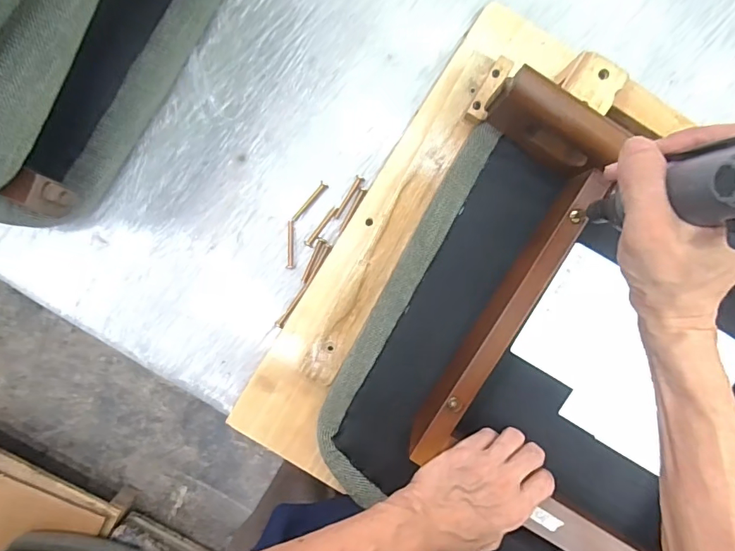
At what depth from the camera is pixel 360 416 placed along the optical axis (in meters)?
0.442

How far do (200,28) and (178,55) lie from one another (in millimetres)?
36

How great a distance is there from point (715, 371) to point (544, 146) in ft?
0.742

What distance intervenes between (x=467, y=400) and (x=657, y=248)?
0.212 m

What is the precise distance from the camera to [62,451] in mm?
1227

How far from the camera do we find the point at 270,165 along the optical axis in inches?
19.38

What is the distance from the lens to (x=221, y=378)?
504 millimetres

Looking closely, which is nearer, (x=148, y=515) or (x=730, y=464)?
(x=730, y=464)

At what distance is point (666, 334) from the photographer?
0.860ft

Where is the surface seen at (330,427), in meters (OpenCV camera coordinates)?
(-0.036, 0.146, 0.442)

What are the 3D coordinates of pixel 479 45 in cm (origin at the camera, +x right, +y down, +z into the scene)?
(11.7, -24.0, 48.0)

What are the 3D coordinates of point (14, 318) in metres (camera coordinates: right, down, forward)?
(-0.950, 0.115, 1.237)

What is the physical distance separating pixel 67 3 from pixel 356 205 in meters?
0.287

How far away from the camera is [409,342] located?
442mm

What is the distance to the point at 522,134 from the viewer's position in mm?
406

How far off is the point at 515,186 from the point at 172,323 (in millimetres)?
385

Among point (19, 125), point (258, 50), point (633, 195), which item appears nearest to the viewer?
point (633, 195)

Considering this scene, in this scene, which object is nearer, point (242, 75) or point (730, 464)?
point (730, 464)

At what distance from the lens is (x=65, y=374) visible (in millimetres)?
1230

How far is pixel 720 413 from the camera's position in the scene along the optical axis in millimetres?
251

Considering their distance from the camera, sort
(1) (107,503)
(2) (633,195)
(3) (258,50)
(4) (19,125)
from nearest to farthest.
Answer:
(2) (633,195)
(4) (19,125)
(3) (258,50)
(1) (107,503)

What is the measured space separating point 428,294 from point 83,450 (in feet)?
4.054

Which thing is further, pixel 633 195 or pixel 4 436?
pixel 4 436
